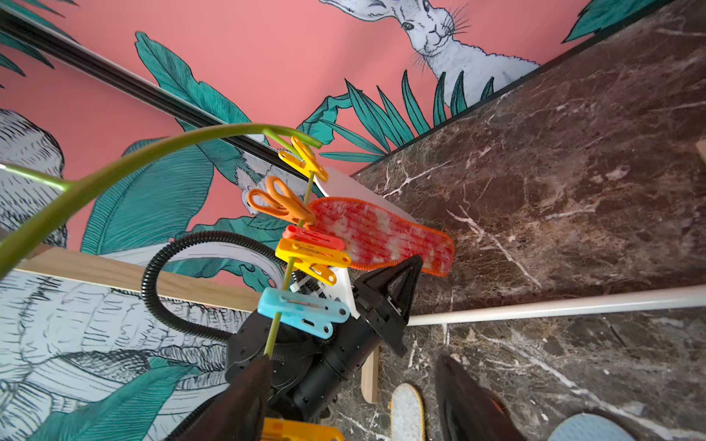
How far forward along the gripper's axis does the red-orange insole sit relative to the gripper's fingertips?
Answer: About 18.5 centimeters
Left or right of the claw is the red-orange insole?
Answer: Right
